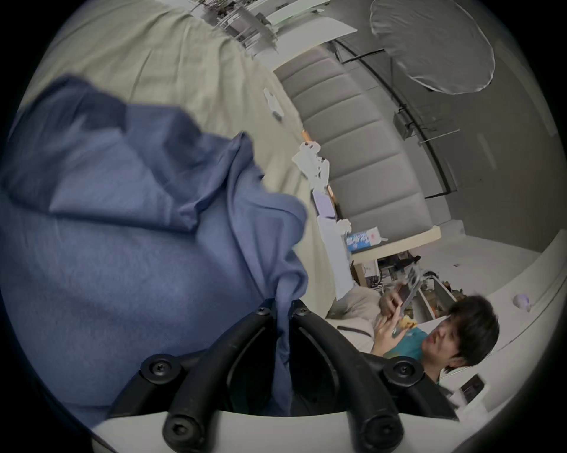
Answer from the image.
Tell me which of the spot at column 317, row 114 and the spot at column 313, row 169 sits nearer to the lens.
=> The spot at column 313, row 169.
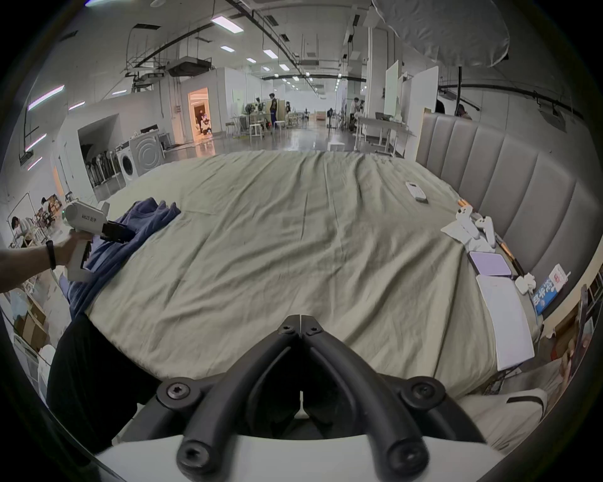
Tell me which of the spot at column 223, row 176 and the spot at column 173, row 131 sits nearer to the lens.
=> The spot at column 223, row 176.
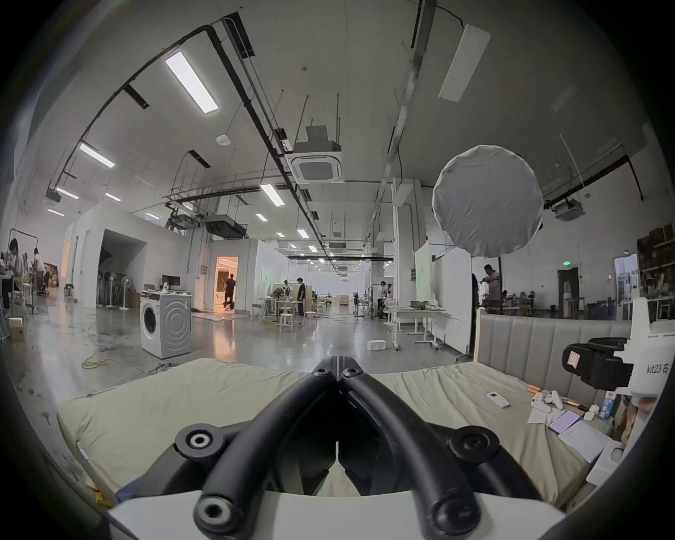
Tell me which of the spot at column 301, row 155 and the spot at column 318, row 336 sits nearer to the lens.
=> The spot at column 301, row 155.
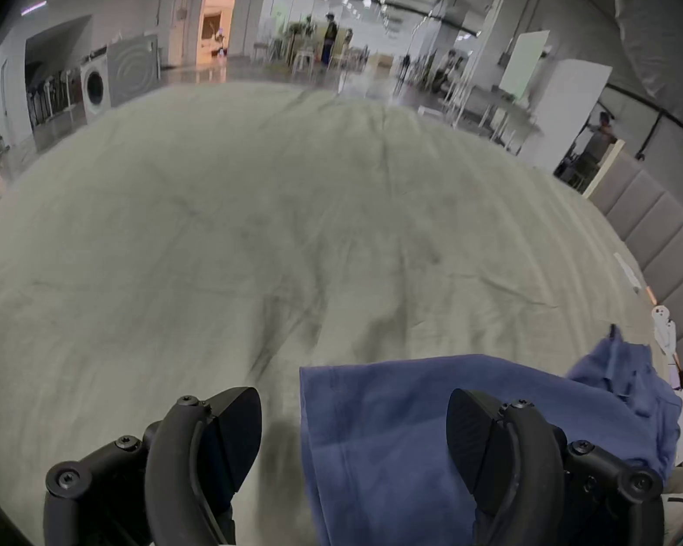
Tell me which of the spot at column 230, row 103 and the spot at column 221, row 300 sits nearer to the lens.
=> The spot at column 221, row 300.
